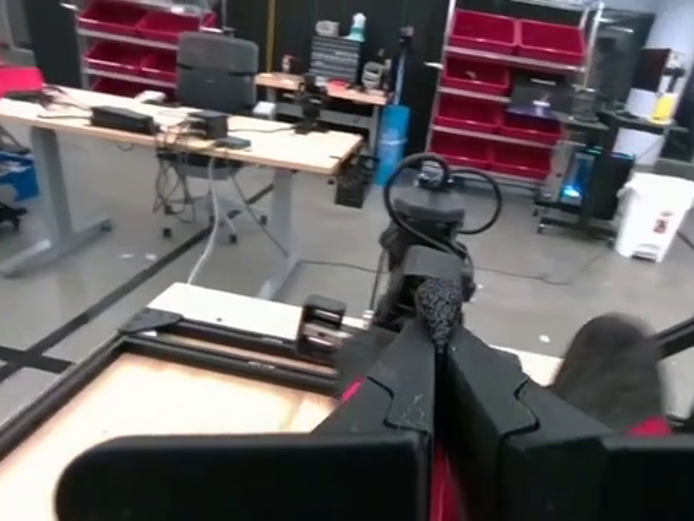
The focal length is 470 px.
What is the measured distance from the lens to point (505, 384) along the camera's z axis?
0.070m

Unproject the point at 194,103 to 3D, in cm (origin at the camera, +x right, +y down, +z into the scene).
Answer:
(-92.5, -96.1, 297.0)

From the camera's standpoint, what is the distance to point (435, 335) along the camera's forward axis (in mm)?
94

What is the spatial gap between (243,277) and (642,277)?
2.726 m

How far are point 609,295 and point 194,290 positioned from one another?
2.813 m

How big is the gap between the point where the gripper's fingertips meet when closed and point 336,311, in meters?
0.271

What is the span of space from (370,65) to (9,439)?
14.623 ft

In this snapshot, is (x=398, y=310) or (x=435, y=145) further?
(x=435, y=145)

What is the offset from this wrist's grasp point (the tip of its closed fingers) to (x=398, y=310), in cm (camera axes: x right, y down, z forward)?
(2.2, 2.1, 27.4)

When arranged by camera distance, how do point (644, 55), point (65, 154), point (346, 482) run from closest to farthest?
point (346, 482) → point (644, 55) → point (65, 154)

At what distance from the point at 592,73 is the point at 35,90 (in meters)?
3.944

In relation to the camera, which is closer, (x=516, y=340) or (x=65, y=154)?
(x=516, y=340)

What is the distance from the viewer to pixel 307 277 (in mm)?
2670

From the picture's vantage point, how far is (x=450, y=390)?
3.26 inches

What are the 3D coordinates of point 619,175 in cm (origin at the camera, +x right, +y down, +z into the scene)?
(219.3, -68.2, 356.1)

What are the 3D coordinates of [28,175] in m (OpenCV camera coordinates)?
(-1.963, -0.523, 3.086)

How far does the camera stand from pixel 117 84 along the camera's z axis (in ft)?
15.263

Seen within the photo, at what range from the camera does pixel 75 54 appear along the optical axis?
4647mm

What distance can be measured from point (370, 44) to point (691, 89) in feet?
11.085

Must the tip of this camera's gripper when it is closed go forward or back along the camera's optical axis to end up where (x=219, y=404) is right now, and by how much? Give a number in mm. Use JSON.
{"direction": "forward", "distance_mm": 463}

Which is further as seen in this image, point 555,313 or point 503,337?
point 555,313

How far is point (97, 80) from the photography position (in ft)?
15.379

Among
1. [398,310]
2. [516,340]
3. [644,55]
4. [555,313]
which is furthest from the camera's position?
[644,55]

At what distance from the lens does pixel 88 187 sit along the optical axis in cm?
355.7

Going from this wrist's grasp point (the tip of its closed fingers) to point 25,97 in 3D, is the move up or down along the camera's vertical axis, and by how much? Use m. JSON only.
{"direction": "up", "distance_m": 0.760}

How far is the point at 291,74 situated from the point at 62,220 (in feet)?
9.498

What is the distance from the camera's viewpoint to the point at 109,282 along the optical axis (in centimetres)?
244.1
